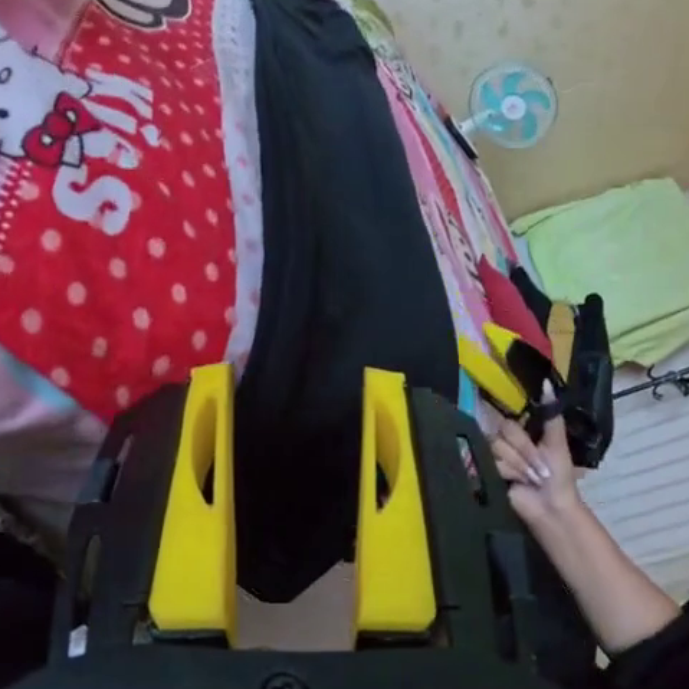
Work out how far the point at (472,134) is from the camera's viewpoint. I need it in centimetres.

166.9 centimetres

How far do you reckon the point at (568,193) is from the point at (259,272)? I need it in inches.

105.8 inches

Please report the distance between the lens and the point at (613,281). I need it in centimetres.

211.0 centimetres

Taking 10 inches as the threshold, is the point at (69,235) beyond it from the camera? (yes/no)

No

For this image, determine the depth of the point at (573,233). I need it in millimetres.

2290 millimetres

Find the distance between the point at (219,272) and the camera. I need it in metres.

0.200 metres

